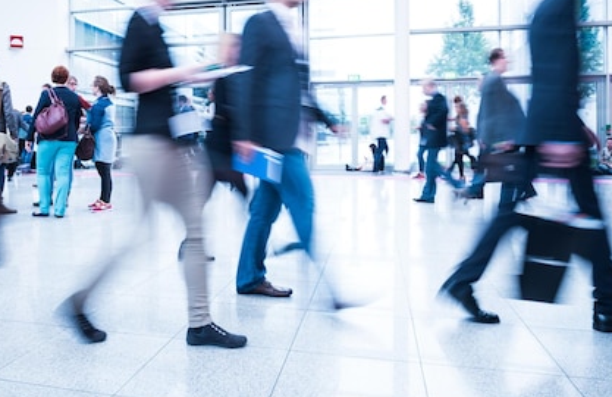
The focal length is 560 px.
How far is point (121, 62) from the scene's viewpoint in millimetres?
2090

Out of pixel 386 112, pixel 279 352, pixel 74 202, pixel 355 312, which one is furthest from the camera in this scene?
pixel 386 112

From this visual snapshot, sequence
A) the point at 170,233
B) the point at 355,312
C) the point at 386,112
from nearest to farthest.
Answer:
the point at 355,312 → the point at 170,233 → the point at 386,112

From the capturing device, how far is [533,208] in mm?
2569

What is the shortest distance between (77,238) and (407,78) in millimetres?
10032

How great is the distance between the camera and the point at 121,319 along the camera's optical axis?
266cm

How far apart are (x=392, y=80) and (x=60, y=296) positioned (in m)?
11.5

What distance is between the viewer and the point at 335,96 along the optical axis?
1421 cm

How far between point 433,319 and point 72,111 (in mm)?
4357

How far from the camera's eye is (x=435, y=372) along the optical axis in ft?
7.08

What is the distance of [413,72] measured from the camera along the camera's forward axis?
1339 centimetres

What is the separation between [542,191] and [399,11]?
6.20 meters

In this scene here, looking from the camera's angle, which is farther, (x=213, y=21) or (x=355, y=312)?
(x=213, y=21)

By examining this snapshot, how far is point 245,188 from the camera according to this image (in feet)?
10.1

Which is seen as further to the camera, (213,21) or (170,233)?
(213,21)

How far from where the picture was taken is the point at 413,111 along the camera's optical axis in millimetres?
13406

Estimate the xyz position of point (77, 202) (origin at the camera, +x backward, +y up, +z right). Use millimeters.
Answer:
(-7492, -54, -3160)

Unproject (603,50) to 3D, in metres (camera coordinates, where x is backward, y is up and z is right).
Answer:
(-13.28, 3.36, 6.71)

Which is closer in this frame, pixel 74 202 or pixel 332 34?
pixel 74 202

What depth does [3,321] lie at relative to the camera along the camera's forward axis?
2.59 meters

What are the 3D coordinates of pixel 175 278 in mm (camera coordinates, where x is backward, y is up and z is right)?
(-3472, -499, -819)

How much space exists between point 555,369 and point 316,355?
2.93 ft

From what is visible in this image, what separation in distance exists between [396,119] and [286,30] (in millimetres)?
11160
